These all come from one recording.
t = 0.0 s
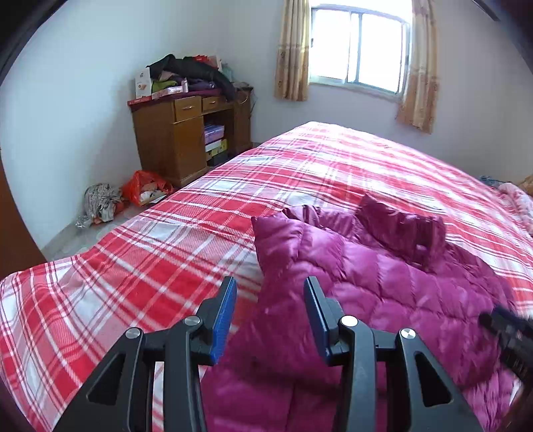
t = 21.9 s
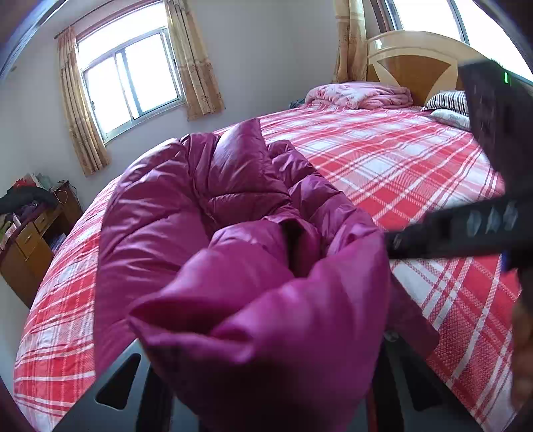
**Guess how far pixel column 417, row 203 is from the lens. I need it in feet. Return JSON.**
{"result_ft": 0.7}

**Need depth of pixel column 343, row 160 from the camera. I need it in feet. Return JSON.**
{"result_ft": 1.2}

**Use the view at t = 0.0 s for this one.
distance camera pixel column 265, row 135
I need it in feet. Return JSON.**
{"result_ft": 7.0}

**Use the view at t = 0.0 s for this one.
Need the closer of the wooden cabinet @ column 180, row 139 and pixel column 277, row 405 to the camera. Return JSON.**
{"result": "pixel column 277, row 405"}

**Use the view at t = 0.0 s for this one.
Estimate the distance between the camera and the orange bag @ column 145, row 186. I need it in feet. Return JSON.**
{"result_ft": 4.4}

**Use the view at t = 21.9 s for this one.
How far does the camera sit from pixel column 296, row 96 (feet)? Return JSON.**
{"result_ft": 6.2}

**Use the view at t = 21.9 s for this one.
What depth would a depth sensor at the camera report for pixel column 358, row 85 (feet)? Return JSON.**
{"result_ft": 2.9}

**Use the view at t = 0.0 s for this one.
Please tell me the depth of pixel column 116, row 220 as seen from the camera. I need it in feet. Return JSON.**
{"result_ft": 4.0}

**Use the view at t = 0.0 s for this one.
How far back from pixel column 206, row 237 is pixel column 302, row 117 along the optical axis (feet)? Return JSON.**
{"result_ft": 5.2}

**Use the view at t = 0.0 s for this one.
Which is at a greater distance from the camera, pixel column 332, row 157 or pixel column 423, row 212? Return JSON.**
{"result": "pixel column 332, row 157"}

